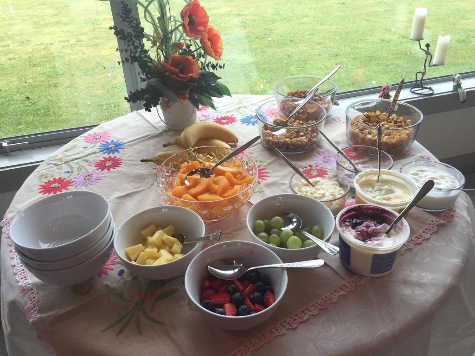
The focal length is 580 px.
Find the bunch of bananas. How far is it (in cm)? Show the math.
Location: (197, 140)
Edges: (140, 160), (229, 130)
Apparent size = √((229 - 140)² + (160 - 130)²) = 94 px
Actual size ≈ 22.3 cm
Depth = focal length · actual size / apparent size = 580 · 22.3 / 94 = 137.6 cm
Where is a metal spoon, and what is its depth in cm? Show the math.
Location: (241, 269)
Edges: (208, 270), (324, 262)
Apparent size = √((324 - 208)² + (270 - 262)²) = 116 px
Actual size ≈ 18.7 cm
Depth = focal length · actual size / apparent size = 580 · 18.7 / 116 = 93.5 cm
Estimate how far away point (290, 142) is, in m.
1.32
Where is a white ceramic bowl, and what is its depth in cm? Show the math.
Location: (248, 260)
Edges: (184, 281), (286, 278)
Apparent size = √((286 - 184)² + (281 - 278)²) = 102 px
Actual size ≈ 16.2 cm
Depth = focal length · actual size / apparent size = 580 · 16.2 / 102 = 92.1 cm
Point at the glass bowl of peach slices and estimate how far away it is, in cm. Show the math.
Location: (211, 189)
Edges: (157, 180), (256, 183)
Apparent size = √((256 - 157)² + (183 - 180)²) = 99 px
Actual size ≈ 19.8 cm
Depth = focal length · actual size / apparent size = 580 · 19.8 / 99 = 116.0 cm
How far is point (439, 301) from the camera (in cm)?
93.4
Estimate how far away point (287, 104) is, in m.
1.47
